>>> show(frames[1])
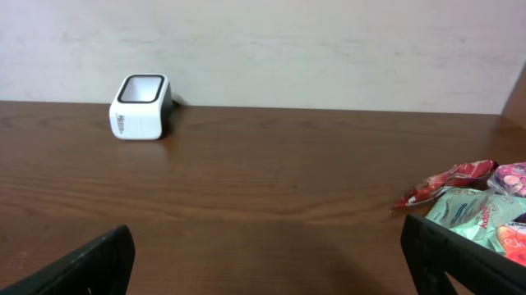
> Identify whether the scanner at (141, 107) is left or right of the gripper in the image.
left
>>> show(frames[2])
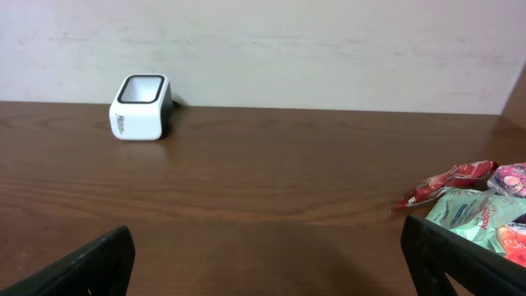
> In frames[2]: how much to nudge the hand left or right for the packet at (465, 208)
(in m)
right by 0.234m
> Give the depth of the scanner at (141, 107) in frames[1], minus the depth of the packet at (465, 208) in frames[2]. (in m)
0.149m
